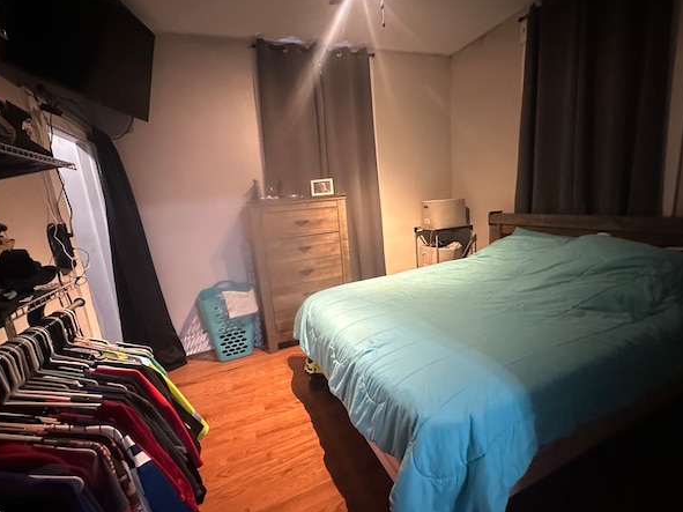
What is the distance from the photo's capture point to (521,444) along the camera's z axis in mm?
986

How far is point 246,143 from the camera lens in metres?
2.76

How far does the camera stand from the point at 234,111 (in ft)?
8.82

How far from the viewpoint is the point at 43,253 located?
1.31 m

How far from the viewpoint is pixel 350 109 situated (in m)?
2.93

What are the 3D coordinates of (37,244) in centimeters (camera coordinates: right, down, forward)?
(-121, -5, 127)

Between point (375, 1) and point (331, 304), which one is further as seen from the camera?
point (375, 1)

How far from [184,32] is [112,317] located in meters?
2.27

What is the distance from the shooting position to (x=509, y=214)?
2696 mm

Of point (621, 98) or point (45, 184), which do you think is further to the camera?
point (621, 98)

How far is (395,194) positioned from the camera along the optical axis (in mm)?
3289

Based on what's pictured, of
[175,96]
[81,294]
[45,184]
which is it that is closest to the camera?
[45,184]

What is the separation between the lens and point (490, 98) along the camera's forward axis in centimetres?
291

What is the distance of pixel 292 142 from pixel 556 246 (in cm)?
216

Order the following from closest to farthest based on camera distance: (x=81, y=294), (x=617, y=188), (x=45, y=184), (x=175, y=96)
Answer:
(x=45, y=184), (x=81, y=294), (x=617, y=188), (x=175, y=96)

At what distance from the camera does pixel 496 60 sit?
9.15 ft

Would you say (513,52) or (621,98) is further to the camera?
(513,52)

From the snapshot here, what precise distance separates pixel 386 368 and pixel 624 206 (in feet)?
6.54

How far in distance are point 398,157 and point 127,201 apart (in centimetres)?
238

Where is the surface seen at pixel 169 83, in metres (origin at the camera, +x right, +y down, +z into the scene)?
(-1.34, -1.34, 2.50)

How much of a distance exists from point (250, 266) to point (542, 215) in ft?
7.88

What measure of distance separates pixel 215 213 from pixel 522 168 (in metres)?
2.54

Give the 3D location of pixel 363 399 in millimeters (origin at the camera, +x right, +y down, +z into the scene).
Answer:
(81, 528, 1199)
